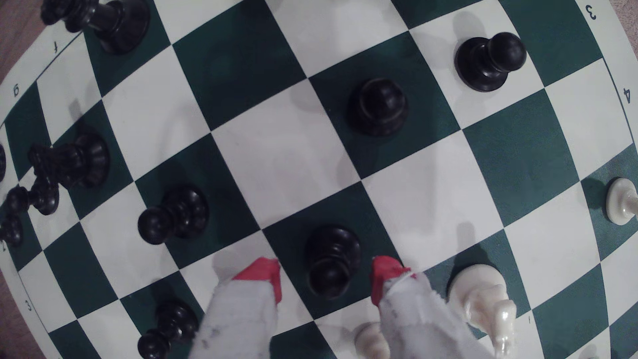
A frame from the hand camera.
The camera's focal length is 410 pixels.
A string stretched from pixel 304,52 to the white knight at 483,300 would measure 9.5 cm.
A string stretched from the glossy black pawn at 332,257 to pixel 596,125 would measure 11.0 cm.
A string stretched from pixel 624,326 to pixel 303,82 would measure 18.0 cm.
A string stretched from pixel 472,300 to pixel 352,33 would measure 9.3 cm.
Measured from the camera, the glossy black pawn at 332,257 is 10.9 cm away.
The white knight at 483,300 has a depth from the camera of 11.1 cm.
